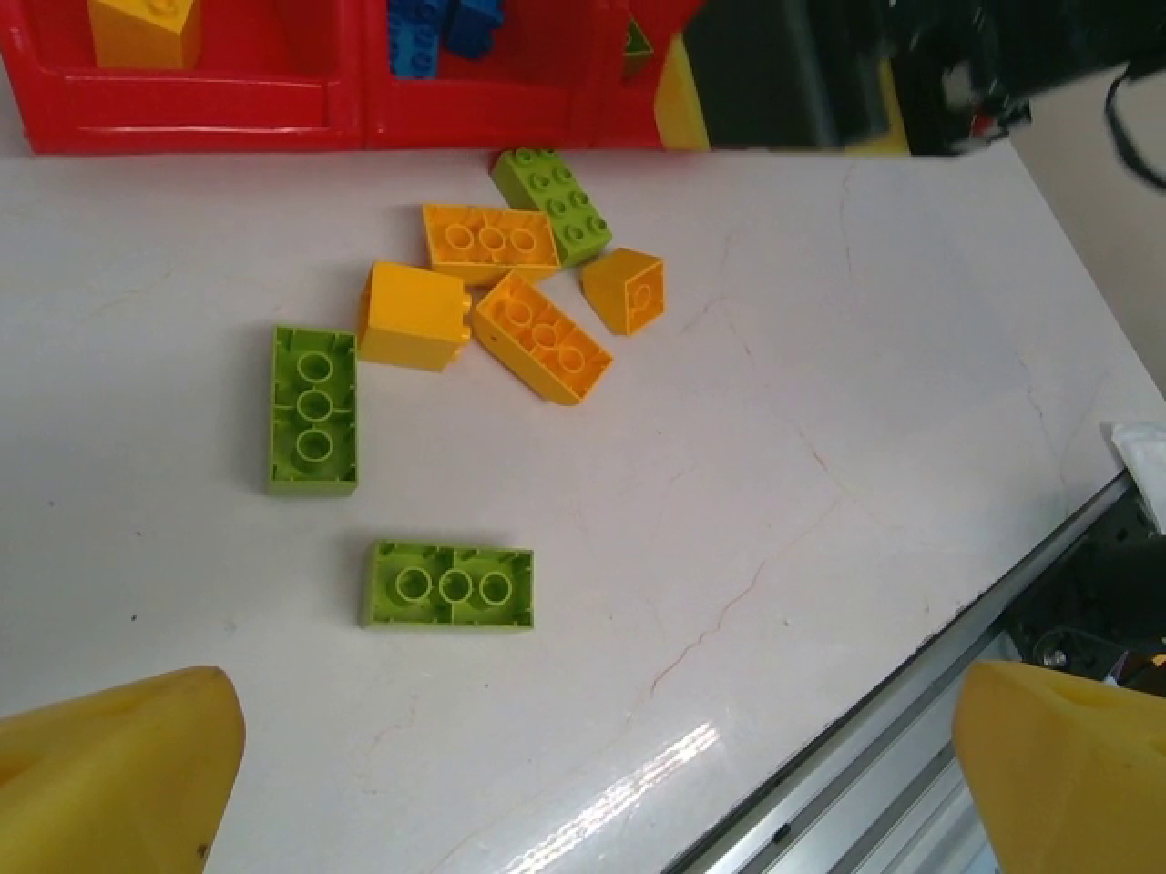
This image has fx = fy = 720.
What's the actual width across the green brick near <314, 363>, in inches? Around 1.2 in, I'd say.
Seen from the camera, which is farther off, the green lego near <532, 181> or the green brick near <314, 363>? The green lego is further.
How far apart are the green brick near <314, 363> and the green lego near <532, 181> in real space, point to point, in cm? 14.8 cm or so.
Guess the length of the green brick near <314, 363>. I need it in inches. It comes to about 2.6 in.
